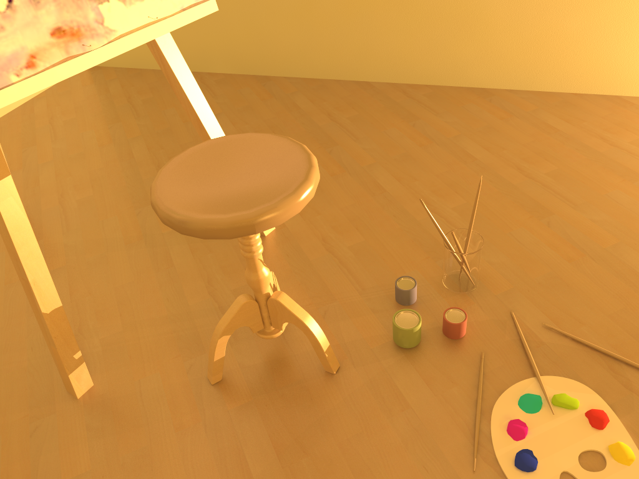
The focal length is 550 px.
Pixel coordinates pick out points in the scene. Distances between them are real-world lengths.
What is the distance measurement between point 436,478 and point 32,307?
3.28 feet

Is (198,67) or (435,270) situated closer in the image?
(435,270)

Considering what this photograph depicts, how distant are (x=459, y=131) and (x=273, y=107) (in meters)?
0.88

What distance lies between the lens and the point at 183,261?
1.79m

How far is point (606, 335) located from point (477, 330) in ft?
1.03

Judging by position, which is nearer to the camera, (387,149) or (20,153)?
(387,149)

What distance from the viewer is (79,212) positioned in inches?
81.8

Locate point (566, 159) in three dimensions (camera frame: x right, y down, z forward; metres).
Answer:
(0.90, -0.29, 2.02)

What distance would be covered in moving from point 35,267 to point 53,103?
1.97 metres

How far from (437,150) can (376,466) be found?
4.35 ft

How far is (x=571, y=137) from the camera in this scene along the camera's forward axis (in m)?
2.13

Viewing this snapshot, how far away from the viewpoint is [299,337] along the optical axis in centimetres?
149

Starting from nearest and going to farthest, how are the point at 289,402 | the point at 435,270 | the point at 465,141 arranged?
the point at 289,402, the point at 435,270, the point at 465,141

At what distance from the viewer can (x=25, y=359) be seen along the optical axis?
1.53m

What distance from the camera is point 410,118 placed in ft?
7.81

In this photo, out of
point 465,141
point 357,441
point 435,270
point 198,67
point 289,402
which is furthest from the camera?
point 198,67

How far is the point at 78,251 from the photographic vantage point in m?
1.89

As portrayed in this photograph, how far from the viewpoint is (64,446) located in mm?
1302

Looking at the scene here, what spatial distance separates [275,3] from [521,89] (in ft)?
4.00

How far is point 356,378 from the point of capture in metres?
1.37

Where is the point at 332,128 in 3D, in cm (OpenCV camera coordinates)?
(6, -48, 238)

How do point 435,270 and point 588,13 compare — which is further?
point 588,13

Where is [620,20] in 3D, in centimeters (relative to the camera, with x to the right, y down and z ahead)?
(118, -86, 218)
